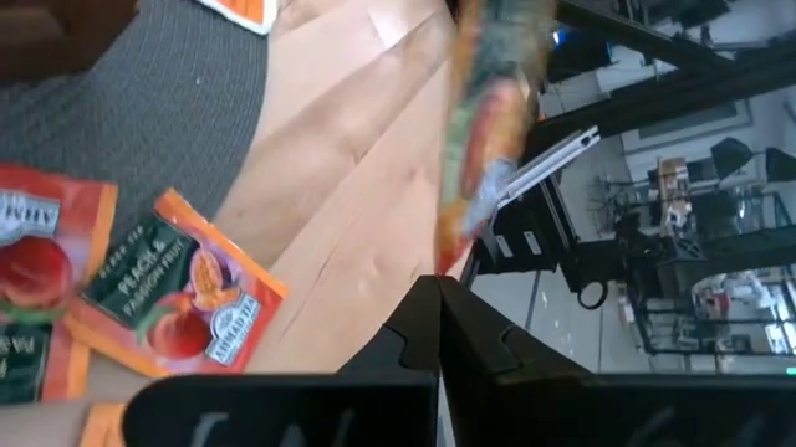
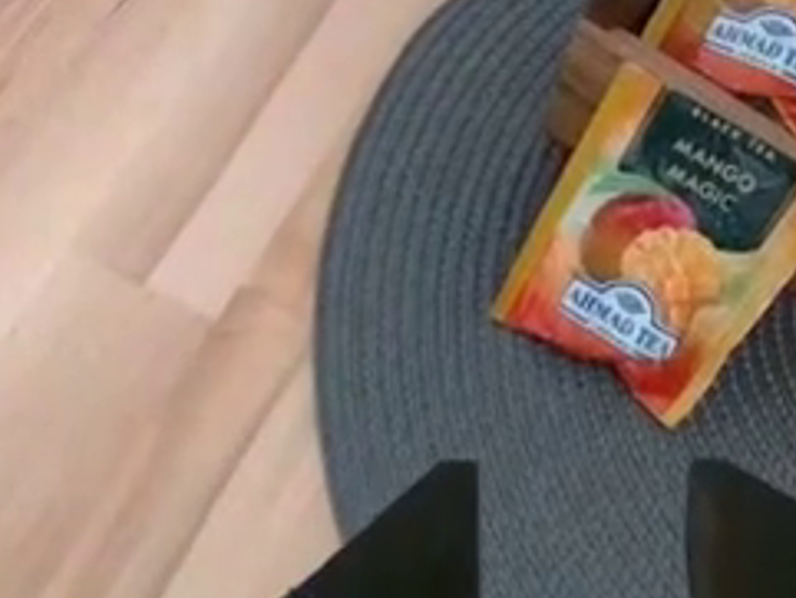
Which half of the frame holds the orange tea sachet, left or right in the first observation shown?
Left

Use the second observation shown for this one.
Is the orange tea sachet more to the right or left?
Right

